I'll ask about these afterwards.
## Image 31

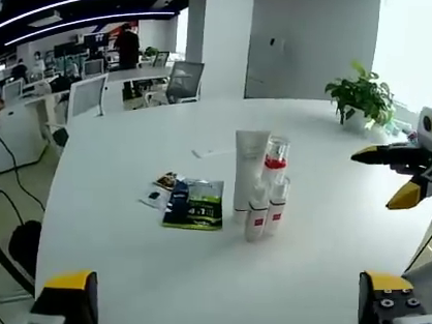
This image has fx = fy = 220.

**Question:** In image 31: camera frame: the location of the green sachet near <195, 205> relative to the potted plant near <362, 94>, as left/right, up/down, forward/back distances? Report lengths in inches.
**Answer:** left: 28.2 inches / down: 18.1 inches / back: 16.4 inches

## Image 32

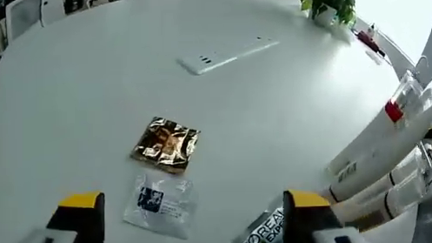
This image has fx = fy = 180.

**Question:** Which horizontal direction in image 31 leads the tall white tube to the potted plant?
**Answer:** right

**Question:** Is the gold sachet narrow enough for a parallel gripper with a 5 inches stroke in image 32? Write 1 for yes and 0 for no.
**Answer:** 1

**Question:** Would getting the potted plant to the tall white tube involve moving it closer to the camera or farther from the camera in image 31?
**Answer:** closer

